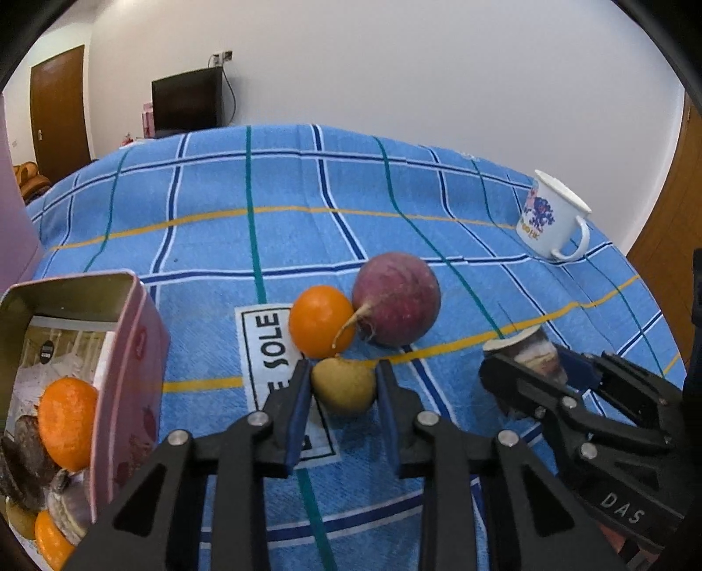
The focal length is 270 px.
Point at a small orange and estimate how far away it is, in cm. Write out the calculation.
Pixel: (320, 312)
Edges: (288, 322), (346, 321)
Span in the image = √((346 - 288)² + (322 - 321)²) = 58 px
Actual span ≈ 2.9 cm
Depth = focal length · actual span / span in the image = 270 · 2.9 / 58 = 13.5 cm
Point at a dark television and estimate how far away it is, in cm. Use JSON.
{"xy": [186, 99], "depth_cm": 112.6}
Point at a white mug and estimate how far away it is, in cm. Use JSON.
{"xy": [554, 211], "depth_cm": 24.5}
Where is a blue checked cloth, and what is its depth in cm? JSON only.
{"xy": [225, 221], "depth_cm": 21.3}
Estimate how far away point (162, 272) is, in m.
0.164
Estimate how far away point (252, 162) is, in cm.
24.0
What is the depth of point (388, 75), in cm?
88.8
